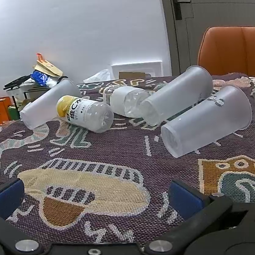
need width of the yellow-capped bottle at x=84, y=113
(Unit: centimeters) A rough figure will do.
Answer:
6 cm
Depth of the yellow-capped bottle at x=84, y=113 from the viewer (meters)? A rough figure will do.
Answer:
0.44 m
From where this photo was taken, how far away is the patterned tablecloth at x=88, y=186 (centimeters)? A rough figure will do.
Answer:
32 cm
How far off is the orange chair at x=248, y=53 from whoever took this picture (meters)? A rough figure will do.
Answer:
0.76 m
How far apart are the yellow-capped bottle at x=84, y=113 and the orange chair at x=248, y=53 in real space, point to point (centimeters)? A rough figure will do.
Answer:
79 cm
